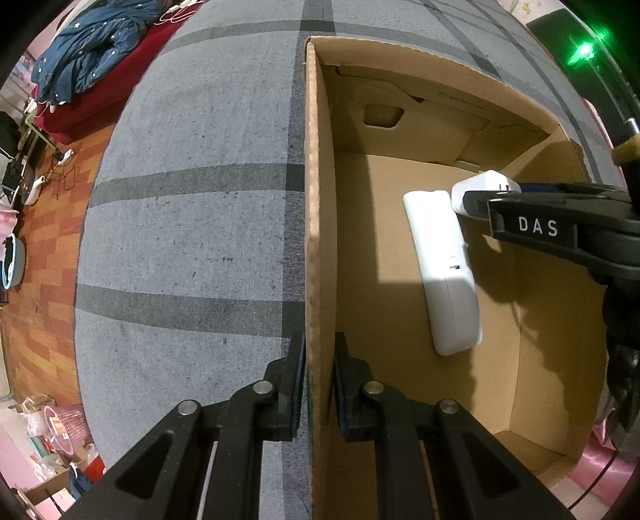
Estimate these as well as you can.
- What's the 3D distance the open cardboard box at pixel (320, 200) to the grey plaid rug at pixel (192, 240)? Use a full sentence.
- The Euclidean distance from the open cardboard box at pixel (320, 200) to the grey plaid rug at pixel (192, 240) measures 6 in.
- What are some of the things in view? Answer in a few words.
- Cardboard box, white objects, black grippers, plaid cloth, wooden floor, blue bedding
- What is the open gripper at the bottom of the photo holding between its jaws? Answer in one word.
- Nothing
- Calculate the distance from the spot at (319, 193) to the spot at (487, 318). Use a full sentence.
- Measured point to point, the spot at (319, 193) and the spot at (487, 318) are 8 in apart.
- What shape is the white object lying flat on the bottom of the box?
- It is a long, slim bar with rounded corners.
